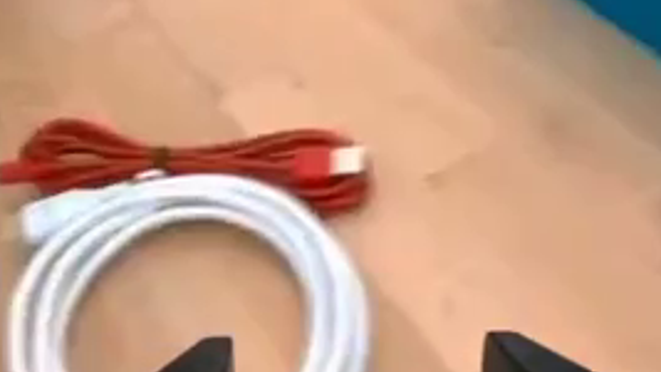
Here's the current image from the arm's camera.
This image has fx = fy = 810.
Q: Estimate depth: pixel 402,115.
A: Approximately 37.7 cm.
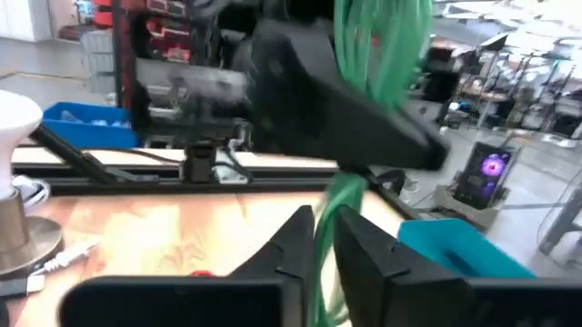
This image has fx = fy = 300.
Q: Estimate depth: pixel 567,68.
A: Approximately 409.4 cm.
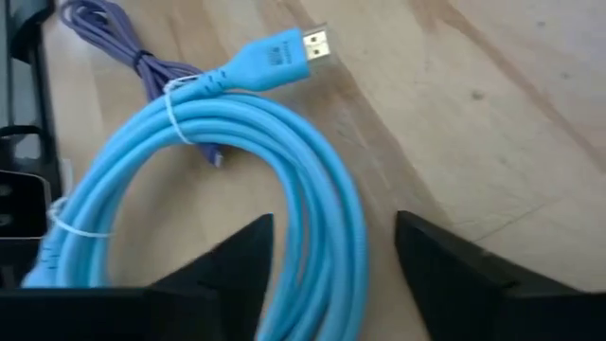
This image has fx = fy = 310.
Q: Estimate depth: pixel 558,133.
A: Approximately 7.7 cm.
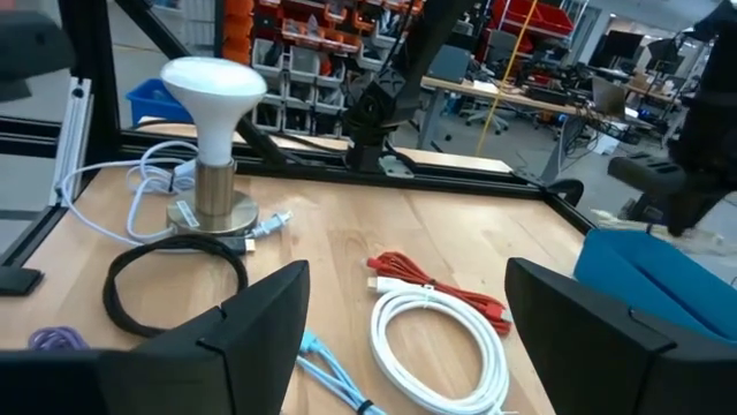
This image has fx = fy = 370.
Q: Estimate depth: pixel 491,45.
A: Approximately 319.3 cm.
